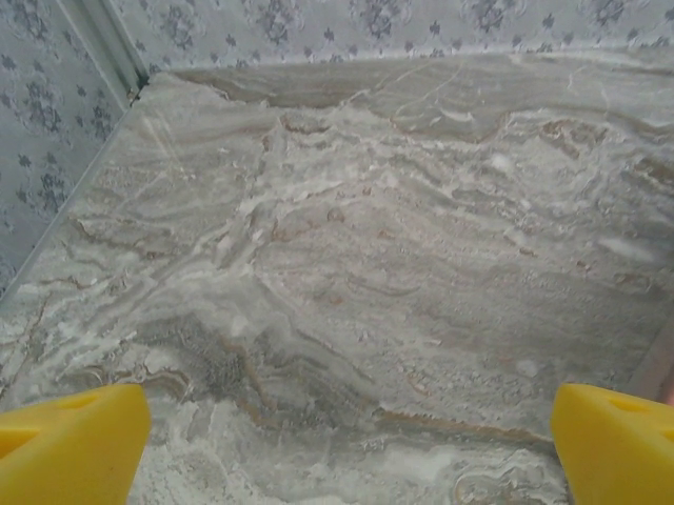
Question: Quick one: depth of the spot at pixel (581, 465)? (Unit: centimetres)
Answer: Around 8.2 centimetres

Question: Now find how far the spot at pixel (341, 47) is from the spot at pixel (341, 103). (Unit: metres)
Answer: Around 0.110 metres

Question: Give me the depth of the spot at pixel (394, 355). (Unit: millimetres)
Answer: Around 247 millimetres

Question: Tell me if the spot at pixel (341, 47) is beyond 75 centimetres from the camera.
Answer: No

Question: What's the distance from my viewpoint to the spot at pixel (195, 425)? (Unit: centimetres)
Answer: Around 23.4 centimetres

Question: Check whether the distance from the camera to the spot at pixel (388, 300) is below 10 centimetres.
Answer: No

